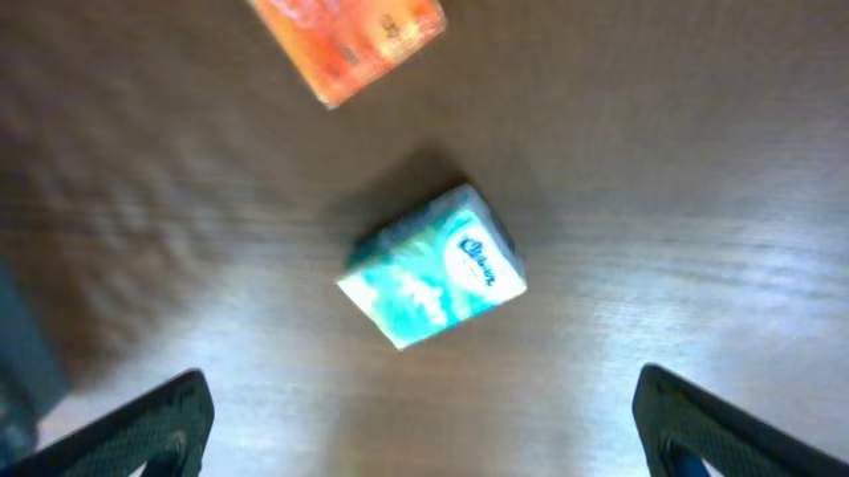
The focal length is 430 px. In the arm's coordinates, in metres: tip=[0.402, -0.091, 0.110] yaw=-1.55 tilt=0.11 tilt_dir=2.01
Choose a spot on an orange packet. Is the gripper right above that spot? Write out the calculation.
Orange packet: at (346, 39)
Going straight down, the gripper lands at: (449, 201)
Offset right in the image ≈ -0.037 m
Offset up in the image ≈ 0.065 m
Image right, in the arm's axes = (cos(yaw), sin(yaw)) = (cos(-1.55), sin(-1.55)) = (0.021, -1.000)
Image up, in the arm's axes = (-sin(yaw), cos(yaw)) = (1.000, 0.021)
Move = offset right · image right + offset up · image up = -0.037 · (0.021, -1.000) + 0.065 · (1.000, 0.021) = (0.064, 0.038) m
Goal = tip + move = (0.402, -0.091) + (0.064, 0.038) = (0.466, -0.053) m
Distance to move = √(0.064² + 0.038²) = 0.074 m
Lined up (within 0.02 m)? 0.074 ≥ 0.02, so no
